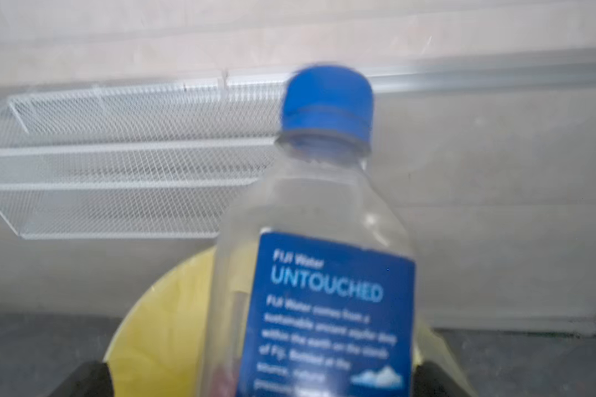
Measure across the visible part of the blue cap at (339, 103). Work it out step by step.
Physical size ≈ 2.8 cm
Opposite edges: (285, 95), (372, 108)
Size in pixels = √((372 − 285)² + (108 − 95)²) = 88 px
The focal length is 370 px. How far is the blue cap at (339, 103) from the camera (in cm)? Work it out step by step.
Depth = focal length × physical size ÷ size in pixels = 370 × 2.8 ÷ 88 = 11.8 cm
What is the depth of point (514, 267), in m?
0.573
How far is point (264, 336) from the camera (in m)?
0.082
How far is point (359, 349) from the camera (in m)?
0.082
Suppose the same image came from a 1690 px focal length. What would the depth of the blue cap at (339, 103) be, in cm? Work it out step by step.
Depth = focal length × physical size ÷ size in pixels = 1690 × 2.8 ÷ 88 = 53.8 cm
